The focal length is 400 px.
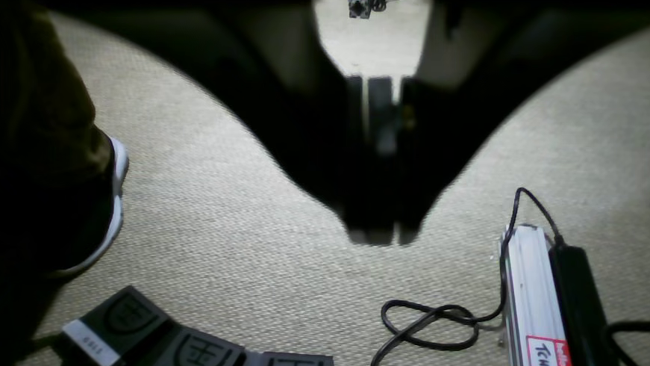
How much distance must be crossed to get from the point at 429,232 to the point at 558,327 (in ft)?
0.82

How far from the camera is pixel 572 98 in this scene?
0.93m

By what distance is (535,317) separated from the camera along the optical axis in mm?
502

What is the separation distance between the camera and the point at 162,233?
72.3 centimetres

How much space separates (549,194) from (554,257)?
219mm

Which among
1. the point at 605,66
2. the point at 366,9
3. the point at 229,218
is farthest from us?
the point at 366,9

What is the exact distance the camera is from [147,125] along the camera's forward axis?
0.93 meters

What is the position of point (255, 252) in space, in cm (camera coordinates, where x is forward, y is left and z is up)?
(68.4, 11.5, -11.5)

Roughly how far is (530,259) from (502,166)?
10.73 inches

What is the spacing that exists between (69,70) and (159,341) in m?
0.42

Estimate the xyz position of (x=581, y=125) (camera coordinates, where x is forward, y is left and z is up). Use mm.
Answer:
(856, -585, 132)

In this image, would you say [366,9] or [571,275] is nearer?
[571,275]

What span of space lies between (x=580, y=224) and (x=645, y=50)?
0.75 metres

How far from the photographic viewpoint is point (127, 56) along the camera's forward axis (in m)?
1.14

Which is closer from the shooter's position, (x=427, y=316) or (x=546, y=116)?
(x=427, y=316)

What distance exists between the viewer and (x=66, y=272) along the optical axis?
679mm

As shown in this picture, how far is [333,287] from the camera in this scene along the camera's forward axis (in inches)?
24.77

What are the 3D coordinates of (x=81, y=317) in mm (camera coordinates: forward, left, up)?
(585, 321, -180)

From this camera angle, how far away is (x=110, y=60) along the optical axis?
3.722 feet

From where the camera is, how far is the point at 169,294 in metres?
0.64

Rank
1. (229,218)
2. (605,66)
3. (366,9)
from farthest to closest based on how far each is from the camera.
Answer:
(366,9), (605,66), (229,218)

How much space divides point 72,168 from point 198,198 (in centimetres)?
19.0
